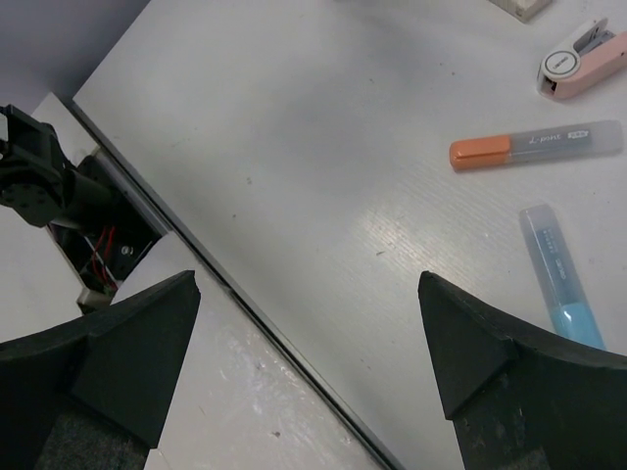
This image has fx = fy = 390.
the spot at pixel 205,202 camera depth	0.418 metres
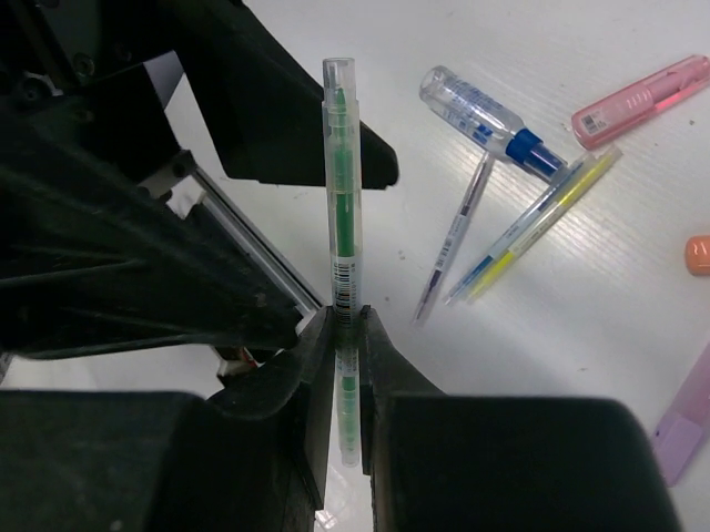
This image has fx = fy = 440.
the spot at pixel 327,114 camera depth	0.111 metres
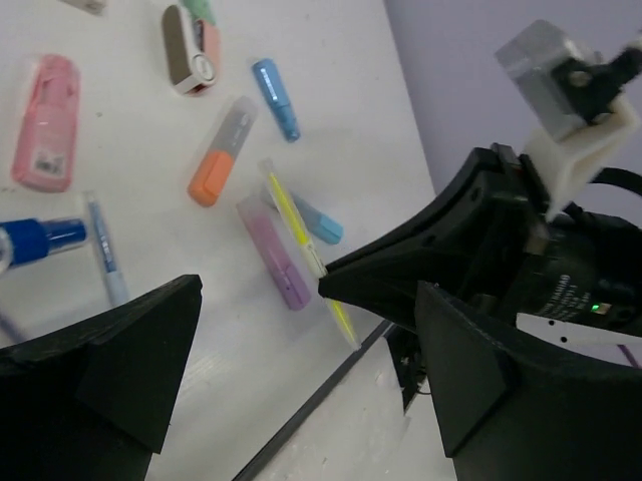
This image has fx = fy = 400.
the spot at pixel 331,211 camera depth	0.463 metres
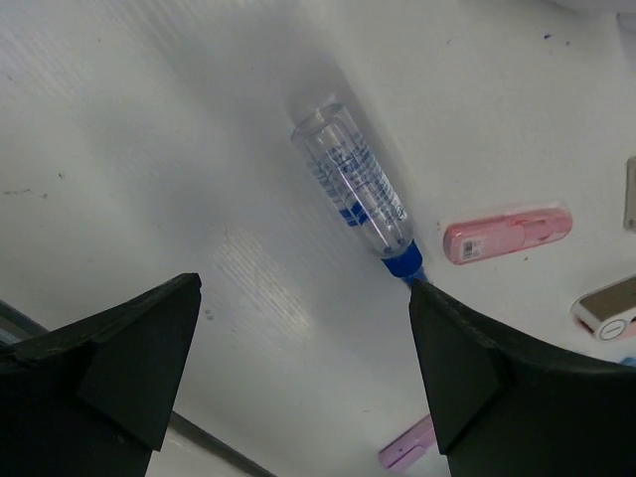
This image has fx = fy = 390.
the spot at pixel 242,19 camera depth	0.179 metres
